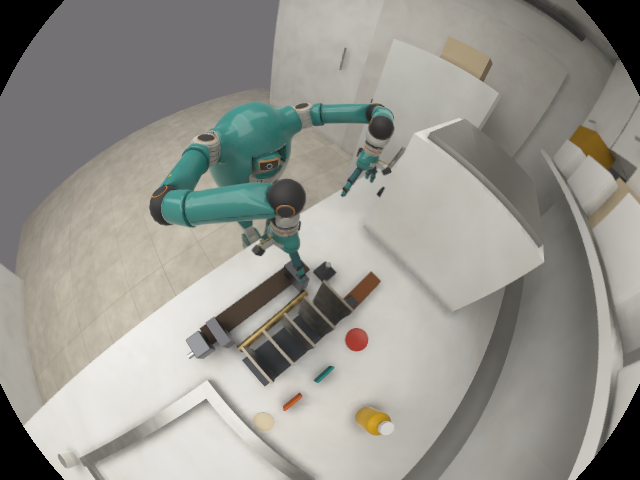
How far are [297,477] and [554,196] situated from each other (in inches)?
98.00

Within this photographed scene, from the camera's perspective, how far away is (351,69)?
186.7 cm

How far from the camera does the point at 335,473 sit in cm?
34.6

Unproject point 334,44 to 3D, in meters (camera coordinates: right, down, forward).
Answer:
(0.173, -2.334, 1.753)

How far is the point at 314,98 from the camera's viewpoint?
98.92 inches

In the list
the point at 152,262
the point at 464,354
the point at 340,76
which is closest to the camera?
the point at 464,354

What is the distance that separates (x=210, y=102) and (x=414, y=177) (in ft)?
14.15

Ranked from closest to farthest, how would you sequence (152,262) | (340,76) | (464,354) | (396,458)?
(396,458), (464,354), (152,262), (340,76)

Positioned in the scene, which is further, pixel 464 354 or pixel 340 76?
pixel 340 76

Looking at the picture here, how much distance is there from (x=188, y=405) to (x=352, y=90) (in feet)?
9.48

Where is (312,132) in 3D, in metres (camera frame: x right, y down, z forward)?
(-0.111, -1.587, 2.843)

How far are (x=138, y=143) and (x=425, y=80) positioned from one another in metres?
3.84

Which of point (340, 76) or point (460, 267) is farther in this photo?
point (340, 76)

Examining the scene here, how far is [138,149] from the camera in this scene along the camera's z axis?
2175mm

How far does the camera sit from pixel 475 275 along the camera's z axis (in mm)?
534

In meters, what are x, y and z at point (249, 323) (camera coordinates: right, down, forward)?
(-0.210, 0.248, 0.572)

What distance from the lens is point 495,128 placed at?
118.8 centimetres

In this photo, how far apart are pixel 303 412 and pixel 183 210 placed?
1.954 feet

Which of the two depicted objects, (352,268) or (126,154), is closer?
(352,268)

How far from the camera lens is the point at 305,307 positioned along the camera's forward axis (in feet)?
1.64

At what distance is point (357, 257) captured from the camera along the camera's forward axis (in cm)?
75.8

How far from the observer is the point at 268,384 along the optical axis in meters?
0.49

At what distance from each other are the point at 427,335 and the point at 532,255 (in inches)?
17.60
